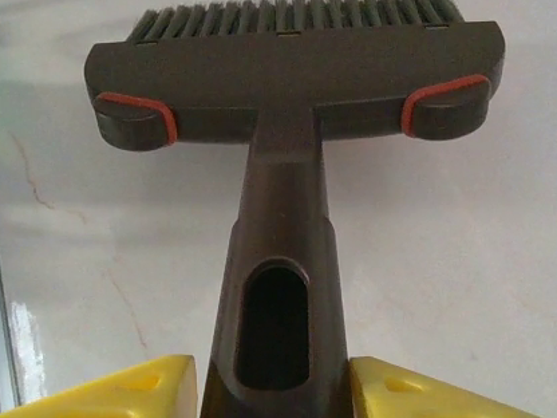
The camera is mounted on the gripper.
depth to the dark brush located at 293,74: 15 cm
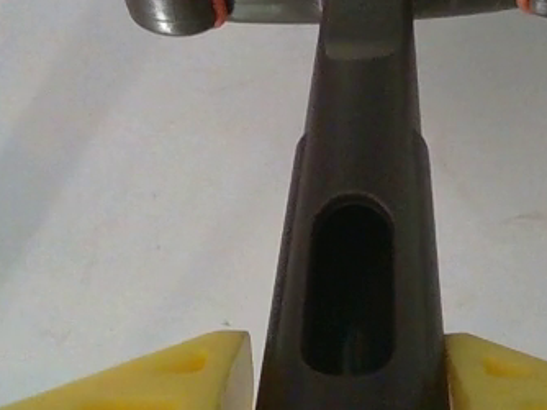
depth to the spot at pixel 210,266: 30 cm
